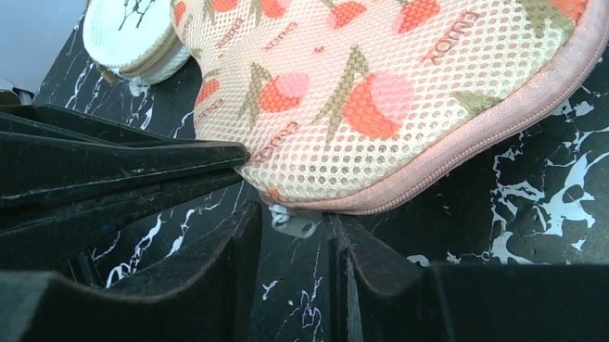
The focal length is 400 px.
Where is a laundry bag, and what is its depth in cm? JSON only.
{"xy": [388, 46], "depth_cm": 14.6}
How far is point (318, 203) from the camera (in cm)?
13.0
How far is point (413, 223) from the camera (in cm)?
21.9
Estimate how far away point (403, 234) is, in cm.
22.1
